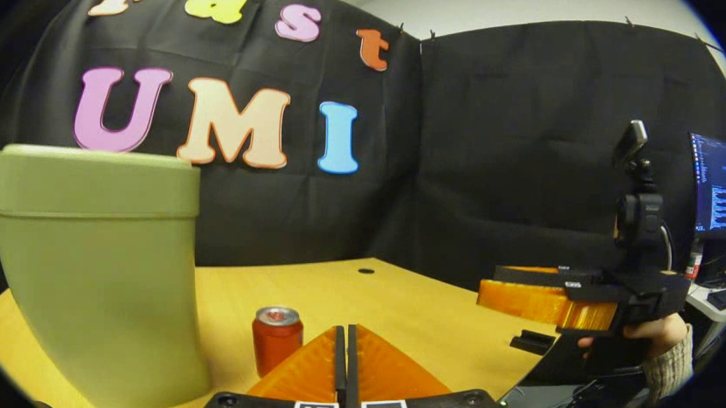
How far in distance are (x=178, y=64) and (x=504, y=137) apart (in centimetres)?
116.7

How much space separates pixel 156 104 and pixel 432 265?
115.4 cm

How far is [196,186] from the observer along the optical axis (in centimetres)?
20.7

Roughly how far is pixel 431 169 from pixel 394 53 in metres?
0.640

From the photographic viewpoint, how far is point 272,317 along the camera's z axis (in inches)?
10.11

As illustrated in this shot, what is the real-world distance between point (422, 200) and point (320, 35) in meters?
0.872

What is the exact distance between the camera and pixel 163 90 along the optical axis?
1.872 feet

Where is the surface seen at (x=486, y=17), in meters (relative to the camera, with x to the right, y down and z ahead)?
(0.723, -1.192, 1.107)

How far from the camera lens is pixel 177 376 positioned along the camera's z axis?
17.3cm

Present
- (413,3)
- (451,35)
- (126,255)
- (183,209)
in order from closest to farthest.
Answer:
(126,255), (183,209), (451,35), (413,3)

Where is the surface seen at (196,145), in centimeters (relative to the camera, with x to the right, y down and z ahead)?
(-46.3, -18.5, 65.7)

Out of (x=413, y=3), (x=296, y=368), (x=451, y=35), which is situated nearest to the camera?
(x=296, y=368)

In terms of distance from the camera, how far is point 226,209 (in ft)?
2.378

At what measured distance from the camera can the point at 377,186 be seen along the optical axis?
104.9cm

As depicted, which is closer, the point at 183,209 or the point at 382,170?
the point at 183,209

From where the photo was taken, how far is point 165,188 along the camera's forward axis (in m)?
0.175

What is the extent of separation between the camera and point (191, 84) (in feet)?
2.044

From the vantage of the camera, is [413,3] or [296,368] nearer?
[296,368]

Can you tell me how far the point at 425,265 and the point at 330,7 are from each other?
4.368ft

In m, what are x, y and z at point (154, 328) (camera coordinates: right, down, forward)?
(-0.176, 0.123, 0.163)

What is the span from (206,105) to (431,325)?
846 millimetres

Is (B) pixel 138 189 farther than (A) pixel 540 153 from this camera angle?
No

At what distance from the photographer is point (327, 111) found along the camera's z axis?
0.919m
